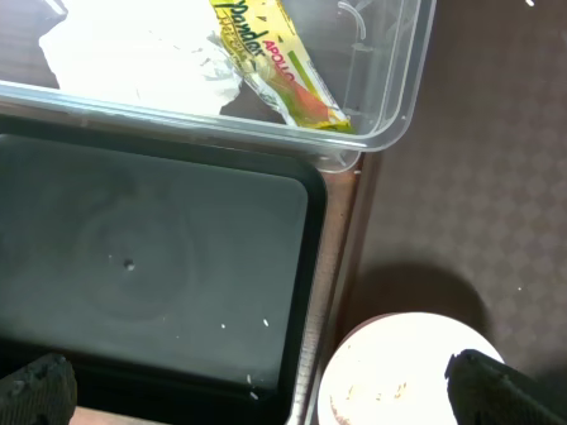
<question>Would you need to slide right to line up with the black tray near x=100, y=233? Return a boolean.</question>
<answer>false</answer>
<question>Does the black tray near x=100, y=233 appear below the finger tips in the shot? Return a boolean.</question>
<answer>False.</answer>
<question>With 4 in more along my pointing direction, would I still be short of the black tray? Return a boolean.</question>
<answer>true</answer>
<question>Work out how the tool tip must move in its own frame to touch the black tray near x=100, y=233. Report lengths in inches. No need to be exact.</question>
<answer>5 in to the left, 3 in down, 8 in forward.</answer>
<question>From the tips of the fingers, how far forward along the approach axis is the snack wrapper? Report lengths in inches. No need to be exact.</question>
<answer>Approx. 9 in.</answer>
